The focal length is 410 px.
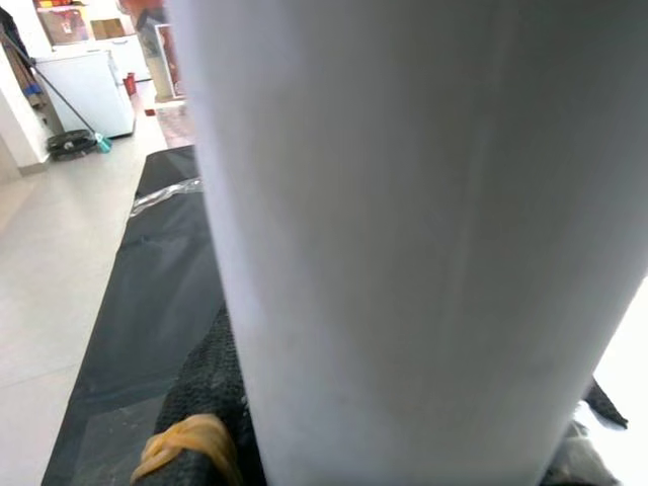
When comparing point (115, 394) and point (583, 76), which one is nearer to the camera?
point (583, 76)

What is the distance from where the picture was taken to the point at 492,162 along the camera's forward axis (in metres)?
0.04

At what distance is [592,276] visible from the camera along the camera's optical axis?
0.05m

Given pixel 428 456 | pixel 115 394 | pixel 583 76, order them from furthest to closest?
1. pixel 115 394
2. pixel 428 456
3. pixel 583 76

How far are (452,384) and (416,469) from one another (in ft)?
0.06

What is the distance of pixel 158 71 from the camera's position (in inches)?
46.97

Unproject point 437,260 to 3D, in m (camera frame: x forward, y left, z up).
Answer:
(0.046, -0.012, -0.003)

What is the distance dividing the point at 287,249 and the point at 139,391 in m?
0.26

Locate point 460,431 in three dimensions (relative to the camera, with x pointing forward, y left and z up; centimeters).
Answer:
(5.8, -1.9, -2.8)

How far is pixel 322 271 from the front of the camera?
0.161 feet

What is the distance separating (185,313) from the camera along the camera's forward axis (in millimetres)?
321

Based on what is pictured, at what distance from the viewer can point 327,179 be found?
44mm

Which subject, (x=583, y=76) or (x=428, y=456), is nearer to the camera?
(x=583, y=76)

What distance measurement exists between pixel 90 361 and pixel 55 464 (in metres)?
0.07

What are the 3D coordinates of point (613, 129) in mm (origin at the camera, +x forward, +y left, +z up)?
(41, -29, 11)

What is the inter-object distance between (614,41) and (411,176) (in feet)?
0.07

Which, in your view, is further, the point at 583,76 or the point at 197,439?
the point at 197,439

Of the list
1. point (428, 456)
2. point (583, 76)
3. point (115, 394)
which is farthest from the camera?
point (115, 394)

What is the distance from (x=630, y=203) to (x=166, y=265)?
38.5 centimetres

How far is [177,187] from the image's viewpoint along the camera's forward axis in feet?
1.76

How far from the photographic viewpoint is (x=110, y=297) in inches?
13.73

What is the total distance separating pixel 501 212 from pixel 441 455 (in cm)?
3.9

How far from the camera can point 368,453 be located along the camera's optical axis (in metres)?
0.06
